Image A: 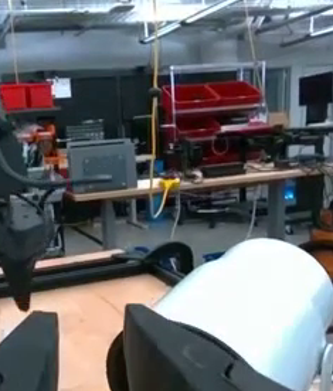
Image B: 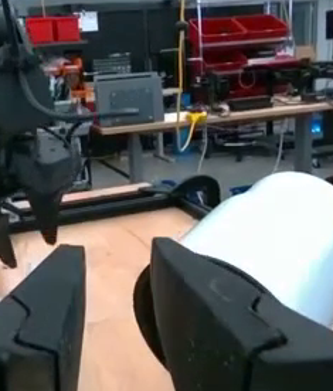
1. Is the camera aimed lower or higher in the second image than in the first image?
lower
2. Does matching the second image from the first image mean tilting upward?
no
